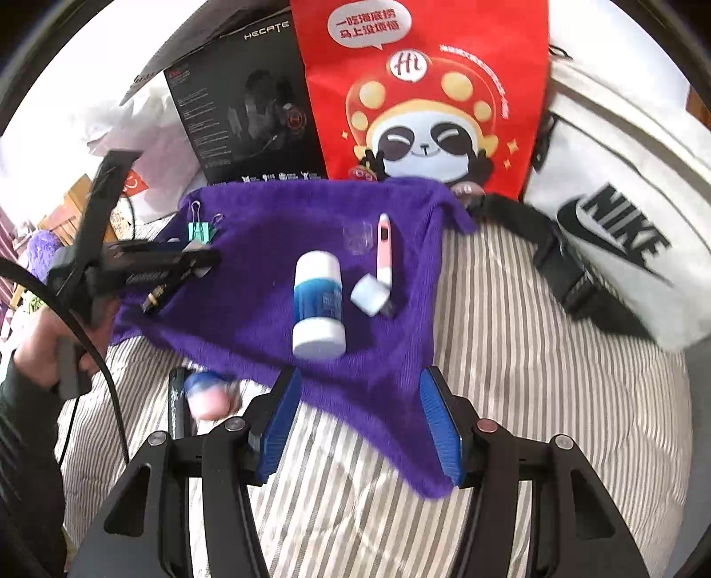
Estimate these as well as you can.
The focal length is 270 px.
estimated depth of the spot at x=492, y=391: 16.9 centimeters
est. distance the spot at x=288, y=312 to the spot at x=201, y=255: 10.2 centimeters
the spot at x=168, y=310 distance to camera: 24.0 centimeters
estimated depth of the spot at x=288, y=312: 21.9 centimeters
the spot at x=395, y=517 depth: 12.9 centimeters
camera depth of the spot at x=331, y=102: 21.9 centimeters
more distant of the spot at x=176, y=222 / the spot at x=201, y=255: the spot at x=176, y=222
